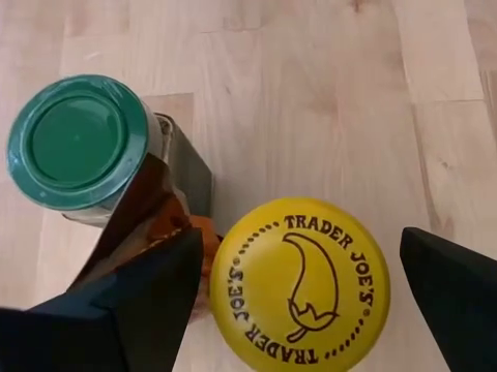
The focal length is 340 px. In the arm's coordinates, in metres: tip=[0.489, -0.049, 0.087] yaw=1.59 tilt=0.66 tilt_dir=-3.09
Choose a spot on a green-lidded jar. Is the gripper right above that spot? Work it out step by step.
Green-lidded jar: pixel (81, 140)
Spot straight below the gripper: (300, 248)
Error right in the image ≈ -0.065 m
Error up in the image ≈ 0.030 m
Image right, in the arm's axes = (cos(yaw), sin(yaw)) = (cos(1.59), sin(1.59)) = (-0.019, 1.000)
Image up, in the arm's axes = (-sin(yaw), cos(yaw)) = (-1.000, -0.019)
Move = error right · image right + error up · image up = -0.065 · (-0.019, 1.000) + 0.030 · (-1.000, -0.019) = (-0.029, -0.066) m
Target = tip + move = (0.489, -0.049) + (-0.029, -0.066) = (0.460, -0.115) m
Distance to move = √((-0.029)² + (-0.066)²) = 0.072 m
Lined up (within 0.02 m)? 0.072 ≥ 0.02, so no
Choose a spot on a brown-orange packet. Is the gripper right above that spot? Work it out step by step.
Brown-orange packet: pixel (148, 223)
Spot straight below the gripper: (300, 248)
Error right in the image ≈ -0.046 m
Error up in the image ≈ 0.006 m
Image right, in the arm's axes = (cos(yaw), sin(yaw)) = (cos(1.59), sin(1.59)) = (-0.019, 1.000)
Image up, in the arm's axes = (-sin(yaw), cos(yaw)) = (-1.000, -0.019)
Move = error right · image right + error up · image up = -0.046 · (-0.019, 1.000) + 0.006 · (-1.000, -0.019) = (-0.005, -0.046) m
Target = tip + move = (0.489, -0.049) + (-0.005, -0.046) = (0.484, -0.095) m
Distance to move = √((-0.005)² + (-0.046)²) = 0.046 m
Lined up (within 0.02 m)? 0.046 ≥ 0.02, so no
